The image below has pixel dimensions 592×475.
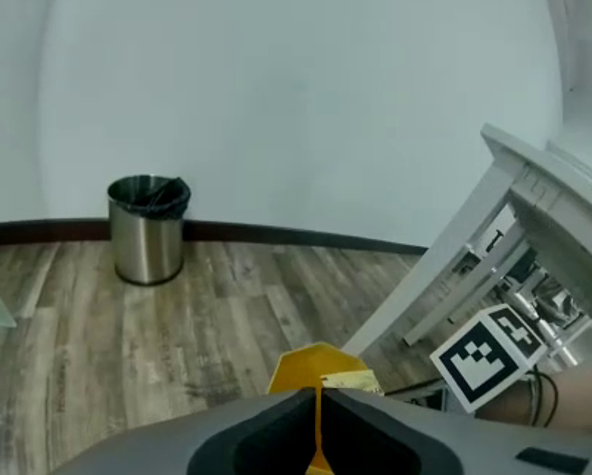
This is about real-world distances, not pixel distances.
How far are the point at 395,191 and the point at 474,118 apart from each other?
0.788 metres

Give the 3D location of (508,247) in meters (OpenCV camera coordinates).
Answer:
(0.774, 0.003, 0.611)

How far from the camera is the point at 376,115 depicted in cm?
93.7

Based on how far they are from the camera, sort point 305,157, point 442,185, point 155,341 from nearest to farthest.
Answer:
point 155,341 < point 305,157 < point 442,185

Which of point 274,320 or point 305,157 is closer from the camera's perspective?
point 274,320

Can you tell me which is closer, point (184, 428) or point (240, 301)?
point (184, 428)

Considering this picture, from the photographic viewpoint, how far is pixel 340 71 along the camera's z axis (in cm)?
76.8

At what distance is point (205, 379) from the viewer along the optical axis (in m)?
0.488

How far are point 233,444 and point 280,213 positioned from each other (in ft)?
3.387

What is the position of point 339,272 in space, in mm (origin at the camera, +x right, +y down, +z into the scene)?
(232, 183, 1160)

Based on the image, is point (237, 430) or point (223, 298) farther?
point (223, 298)

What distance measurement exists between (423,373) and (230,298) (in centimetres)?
86.0

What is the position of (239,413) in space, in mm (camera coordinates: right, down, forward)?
(-23, 66, 68)

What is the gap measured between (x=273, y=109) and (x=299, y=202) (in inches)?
17.05

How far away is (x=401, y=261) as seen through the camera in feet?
5.336

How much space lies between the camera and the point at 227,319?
677mm

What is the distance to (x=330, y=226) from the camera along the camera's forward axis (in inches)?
49.30

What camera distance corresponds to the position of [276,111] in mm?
783

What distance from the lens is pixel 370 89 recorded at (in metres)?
0.851

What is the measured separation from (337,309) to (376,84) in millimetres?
984

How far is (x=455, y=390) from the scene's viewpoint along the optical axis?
12.8 cm

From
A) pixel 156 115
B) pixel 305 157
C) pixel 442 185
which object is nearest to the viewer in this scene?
pixel 156 115

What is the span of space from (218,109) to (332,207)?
0.699 meters
